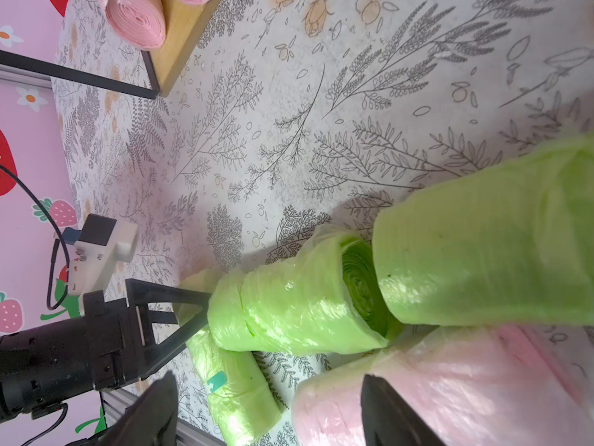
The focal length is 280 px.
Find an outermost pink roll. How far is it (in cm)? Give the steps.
Pixel: (134, 11)
Edge pixels: (107, 21), (164, 21)
Span in the image = 164 - 107 = 57 px
Real span ≈ 5.1 cm
Distance = focal length × real span / span in the image = 280 × 5.1 / 57 = 25.1 cm
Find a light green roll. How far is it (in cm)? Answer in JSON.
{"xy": [306, 306], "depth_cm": 14.8}
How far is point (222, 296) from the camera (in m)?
0.212
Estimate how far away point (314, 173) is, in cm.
19.6
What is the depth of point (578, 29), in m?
0.107
